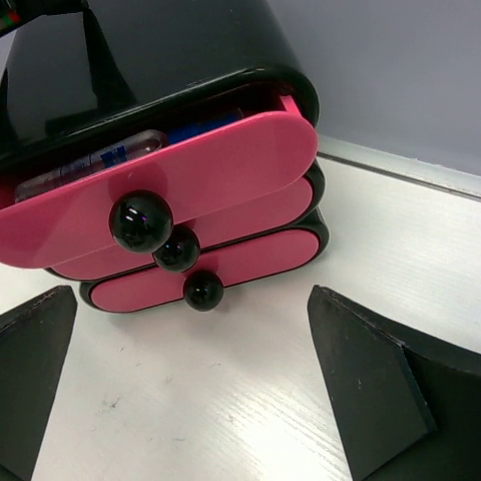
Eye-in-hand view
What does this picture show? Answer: A small black and pink drawer unit on a white surface, with its top drawer partly open and pens inside, seen between dark gripper fingers.
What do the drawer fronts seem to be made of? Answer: Shiny plastic
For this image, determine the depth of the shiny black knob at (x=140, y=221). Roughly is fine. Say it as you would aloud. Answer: Eighteen centimetres.
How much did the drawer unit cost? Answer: The photo can't tell that.
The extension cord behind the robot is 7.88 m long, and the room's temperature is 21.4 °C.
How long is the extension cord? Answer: 7.88 m
